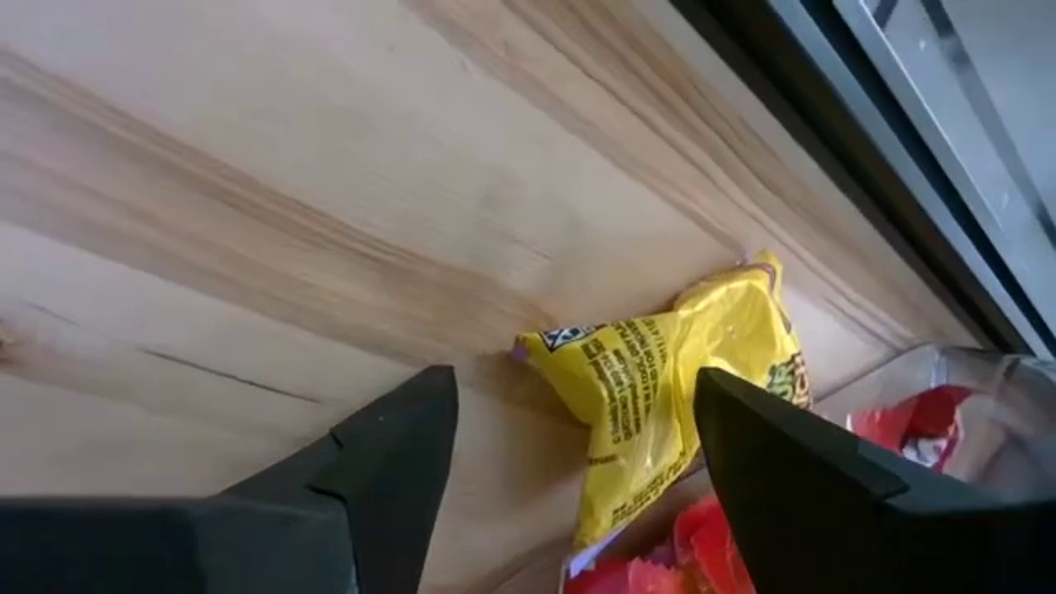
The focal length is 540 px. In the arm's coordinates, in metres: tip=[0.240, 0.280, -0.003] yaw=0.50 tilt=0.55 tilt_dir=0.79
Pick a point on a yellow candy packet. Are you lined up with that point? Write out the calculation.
Yellow candy packet: at (677, 388)
Spot straight below the gripper: (580, 394)
Error right in the picture ≈ 0.019 m
Error up in the picture ≈ 0.001 m
Picture right, in the arm's axes = (cos(yaw), sin(yaw)) = (cos(0.50), sin(0.50)) = (0.878, 0.479)
Picture up, in the arm's axes = (-sin(yaw), cos(yaw)) = (-0.479, 0.878)
Move = error right × picture right + error up × picture up = 0.019 × (0.878, 0.479) + 0.001 × (-0.479, 0.878) = (0.016, 0.010) m
Goal = tip + move = (0.240, 0.280) + (0.016, 0.010) = (0.256, 0.290) m
Distance to move = √(0.016² + 0.010²) = 0.019 m
Lined up (within 0.02 m)? 0.019 < 0.02, so yes
